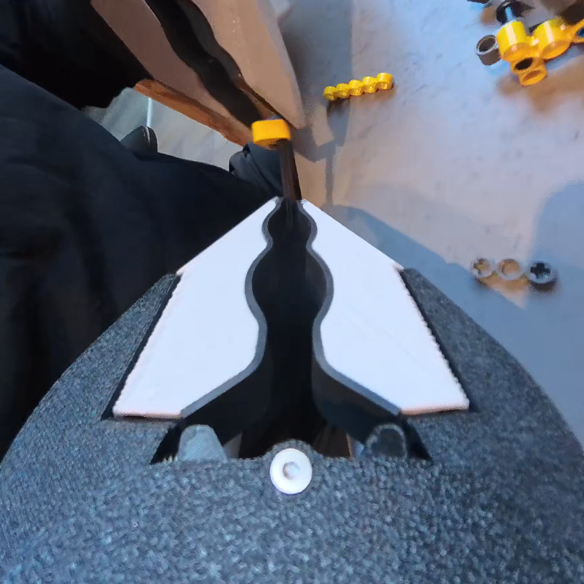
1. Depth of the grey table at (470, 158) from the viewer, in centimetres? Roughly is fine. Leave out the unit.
13
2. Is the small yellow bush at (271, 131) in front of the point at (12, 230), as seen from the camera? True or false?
true
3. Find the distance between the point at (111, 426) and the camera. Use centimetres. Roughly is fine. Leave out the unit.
7
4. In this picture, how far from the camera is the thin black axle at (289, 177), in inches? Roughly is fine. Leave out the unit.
6
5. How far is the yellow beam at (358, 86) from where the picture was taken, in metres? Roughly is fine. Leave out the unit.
0.16
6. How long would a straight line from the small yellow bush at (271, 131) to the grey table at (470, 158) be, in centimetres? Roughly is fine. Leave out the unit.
8
